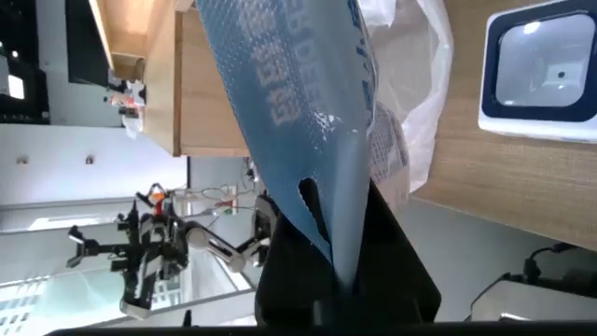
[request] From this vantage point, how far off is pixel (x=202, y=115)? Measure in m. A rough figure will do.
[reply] It's 0.72 meters away.
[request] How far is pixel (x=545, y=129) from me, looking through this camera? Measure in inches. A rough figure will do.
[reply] 10 inches or so.
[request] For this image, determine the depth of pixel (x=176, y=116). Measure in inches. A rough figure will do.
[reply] That's 27 inches.
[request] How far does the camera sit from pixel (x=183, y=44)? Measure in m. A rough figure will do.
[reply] Estimated at 0.67 meters.
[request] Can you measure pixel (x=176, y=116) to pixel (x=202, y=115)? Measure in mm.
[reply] 59 millimeters
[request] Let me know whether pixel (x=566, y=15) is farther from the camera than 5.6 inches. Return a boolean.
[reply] true
